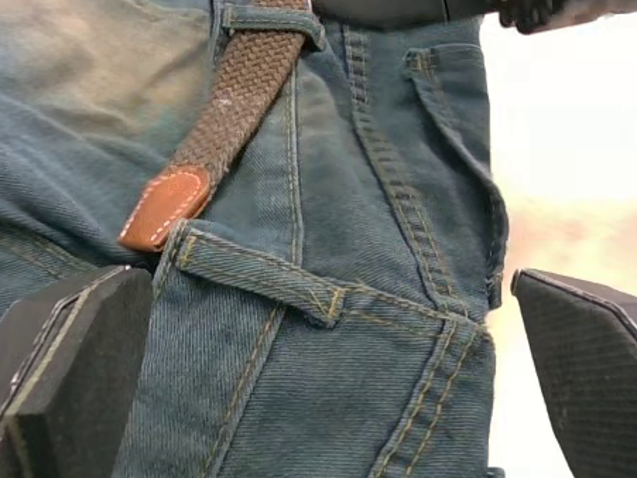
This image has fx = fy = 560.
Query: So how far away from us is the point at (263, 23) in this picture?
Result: 24.2 cm
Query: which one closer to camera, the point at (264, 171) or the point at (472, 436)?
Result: The point at (472, 436)
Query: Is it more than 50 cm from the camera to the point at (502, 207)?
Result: No
